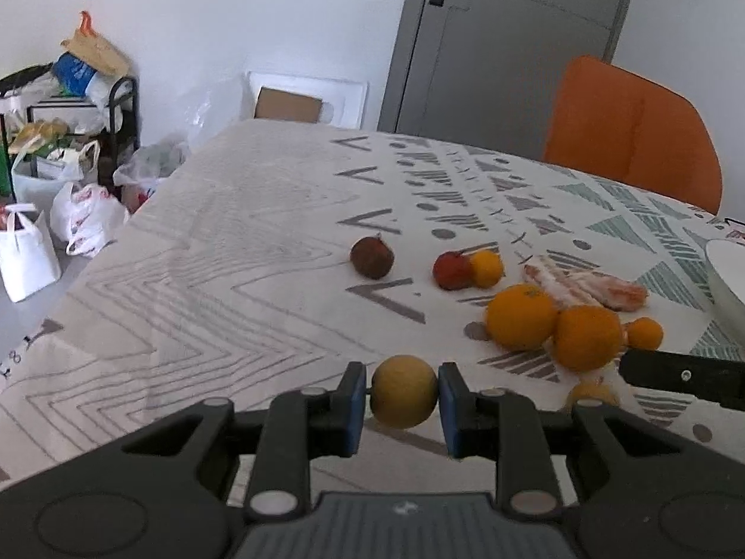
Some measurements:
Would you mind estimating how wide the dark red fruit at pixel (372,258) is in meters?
~0.026 m

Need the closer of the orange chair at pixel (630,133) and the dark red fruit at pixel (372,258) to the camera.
the dark red fruit

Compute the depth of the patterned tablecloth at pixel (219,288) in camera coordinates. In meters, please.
~0.225 m

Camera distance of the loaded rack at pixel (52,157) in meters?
~1.111 m

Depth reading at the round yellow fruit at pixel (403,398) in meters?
~0.130 m

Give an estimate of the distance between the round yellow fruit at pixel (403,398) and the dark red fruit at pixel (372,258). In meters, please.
~0.133 m

